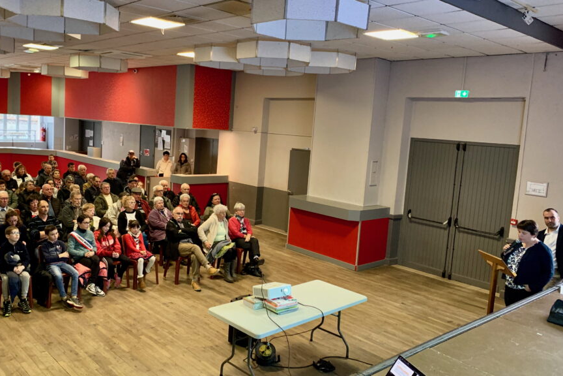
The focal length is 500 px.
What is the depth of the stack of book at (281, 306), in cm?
444.9
